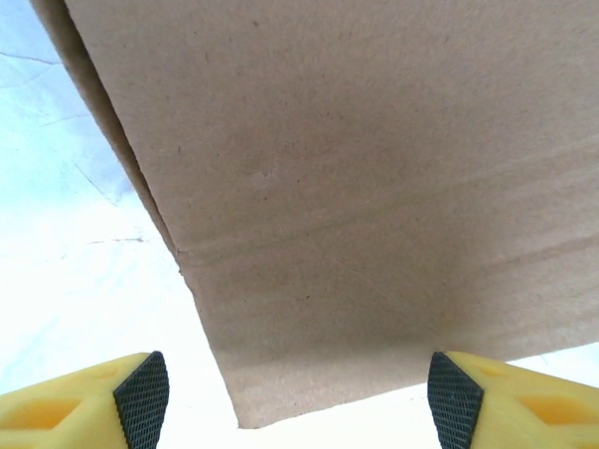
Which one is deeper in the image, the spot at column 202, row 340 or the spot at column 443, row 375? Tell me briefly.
The spot at column 202, row 340, I'd say.

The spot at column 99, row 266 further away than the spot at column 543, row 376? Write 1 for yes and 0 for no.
1

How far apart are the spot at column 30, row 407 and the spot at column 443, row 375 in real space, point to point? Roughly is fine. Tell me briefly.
About 3 inches apart.

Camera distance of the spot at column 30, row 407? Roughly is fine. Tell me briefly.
Close to 3 inches.

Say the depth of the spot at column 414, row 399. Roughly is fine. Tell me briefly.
Somewhere near 7 inches.

